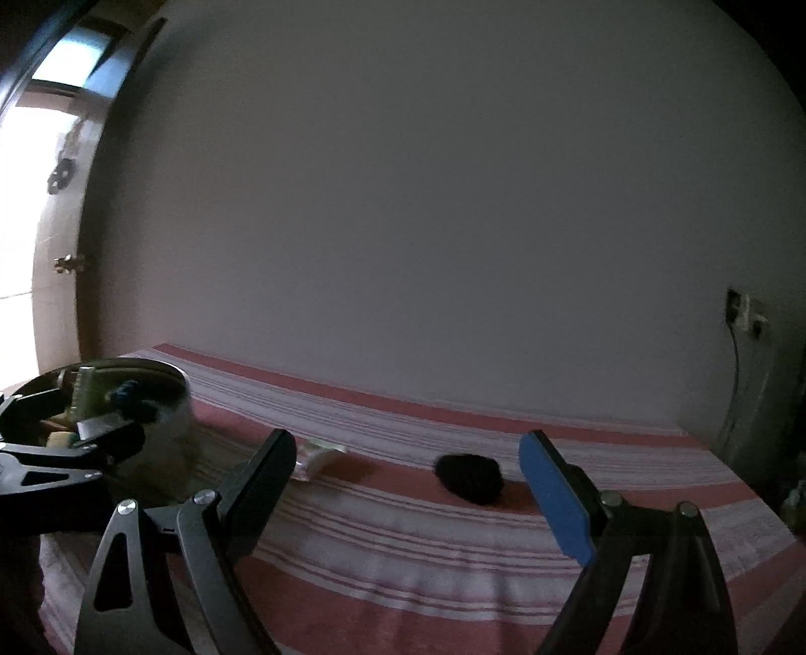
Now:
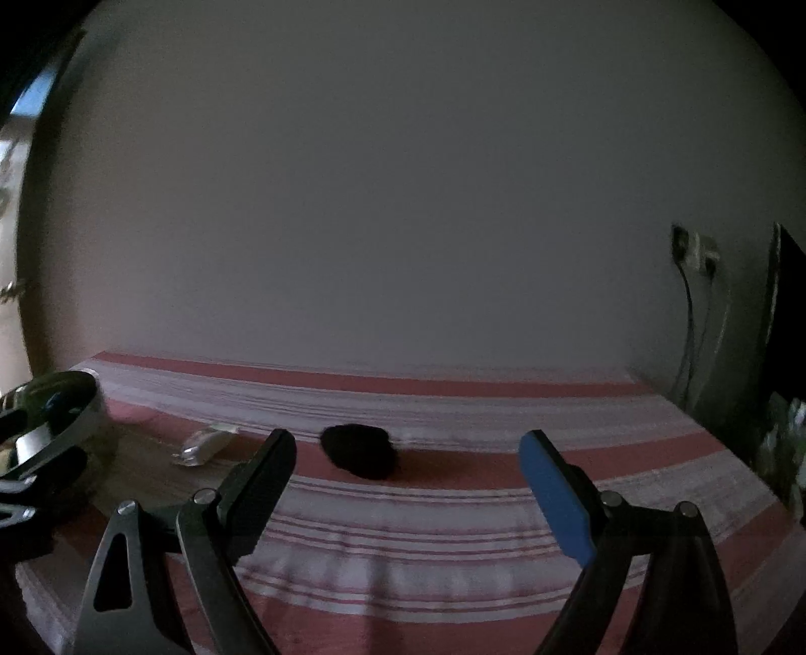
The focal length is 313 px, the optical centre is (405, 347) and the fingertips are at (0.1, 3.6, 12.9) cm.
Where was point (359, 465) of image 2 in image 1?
[470, 491]
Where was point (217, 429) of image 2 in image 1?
[321, 446]
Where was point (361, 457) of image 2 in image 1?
[473, 485]
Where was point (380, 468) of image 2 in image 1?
[487, 495]
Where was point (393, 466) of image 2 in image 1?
[497, 494]
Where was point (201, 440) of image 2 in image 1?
[309, 456]
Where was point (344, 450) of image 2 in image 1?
[458, 478]
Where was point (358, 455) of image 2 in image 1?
[470, 483]
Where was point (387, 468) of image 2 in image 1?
[492, 496]
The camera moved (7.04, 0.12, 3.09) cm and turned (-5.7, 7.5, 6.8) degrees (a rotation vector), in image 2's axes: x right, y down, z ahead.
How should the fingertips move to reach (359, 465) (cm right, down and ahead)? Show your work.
Same point in image 1: (470, 491)
Lens distortion: too large to triangulate
Depth by eye ≈ 22.3 cm
Right of the camera ≈ -3.5 cm
Down from the camera ≈ 8.9 cm
From the fingertips = (right, down, depth) − fingertips = (-3.5, 8.9, 22.3) − (0.1, 3.6, 12.9) = (-3.6, 5.3, 9.4) cm
Is that point where the fingertips would close? no
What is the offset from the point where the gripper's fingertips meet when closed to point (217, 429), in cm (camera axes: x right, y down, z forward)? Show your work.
Same point in image 1: (321, 446)
Lens distortion: too large to triangulate
Depth by eye ≈ 25.7 cm
Right of the camera ≈ -18.2 cm
Down from the camera ≈ 8.0 cm
From the fingertips = (right, down, depth) − fingertips = (-18.2, 8.0, 25.7) − (0.1, 3.6, 12.9) = (-18.3, 4.4, 12.8) cm
Is that point where the fingertips would close? no
